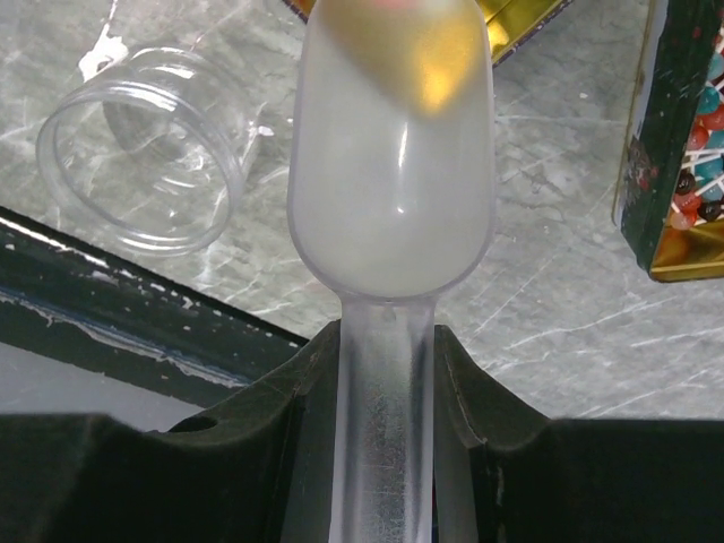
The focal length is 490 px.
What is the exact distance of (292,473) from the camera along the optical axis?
7.3 cm

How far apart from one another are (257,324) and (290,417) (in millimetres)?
304

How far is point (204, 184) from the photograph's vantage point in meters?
0.29

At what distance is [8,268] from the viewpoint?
13.47 inches

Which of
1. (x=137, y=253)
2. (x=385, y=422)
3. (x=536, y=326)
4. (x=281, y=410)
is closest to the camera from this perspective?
(x=281, y=410)

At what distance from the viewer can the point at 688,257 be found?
271 mm

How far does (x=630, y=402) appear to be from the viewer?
43.0cm

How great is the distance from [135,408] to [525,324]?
336mm

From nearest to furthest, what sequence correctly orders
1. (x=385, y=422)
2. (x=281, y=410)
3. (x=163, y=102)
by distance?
(x=281, y=410), (x=385, y=422), (x=163, y=102)

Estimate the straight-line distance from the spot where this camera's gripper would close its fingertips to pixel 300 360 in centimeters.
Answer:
4.6

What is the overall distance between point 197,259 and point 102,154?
3.27 inches

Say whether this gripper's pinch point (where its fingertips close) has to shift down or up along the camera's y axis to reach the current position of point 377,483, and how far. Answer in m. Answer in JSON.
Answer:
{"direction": "down", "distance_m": 0.036}

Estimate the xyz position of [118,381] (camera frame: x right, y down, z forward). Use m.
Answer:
(-0.196, 0.089, 0.414)

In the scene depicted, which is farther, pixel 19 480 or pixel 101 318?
pixel 101 318

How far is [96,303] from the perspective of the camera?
1.183 feet

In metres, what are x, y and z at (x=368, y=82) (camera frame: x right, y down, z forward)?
(0.002, -0.050, 0.130)

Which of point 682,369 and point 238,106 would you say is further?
point 682,369

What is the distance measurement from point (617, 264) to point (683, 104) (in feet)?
0.47

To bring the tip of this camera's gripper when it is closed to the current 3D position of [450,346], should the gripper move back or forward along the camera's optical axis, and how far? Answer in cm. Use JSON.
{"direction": "back", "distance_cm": 3.4}

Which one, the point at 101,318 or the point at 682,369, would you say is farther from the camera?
the point at 682,369

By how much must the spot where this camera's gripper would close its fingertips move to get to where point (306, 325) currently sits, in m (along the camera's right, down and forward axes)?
(-0.049, 0.022, 0.222)

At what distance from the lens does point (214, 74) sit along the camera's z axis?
253 mm

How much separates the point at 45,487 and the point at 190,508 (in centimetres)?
1.9

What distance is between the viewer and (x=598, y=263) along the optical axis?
0.33m

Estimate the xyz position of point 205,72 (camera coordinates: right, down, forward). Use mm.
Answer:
(-78, -99, 252)

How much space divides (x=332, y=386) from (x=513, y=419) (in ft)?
0.15

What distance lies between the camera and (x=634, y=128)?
0.26m
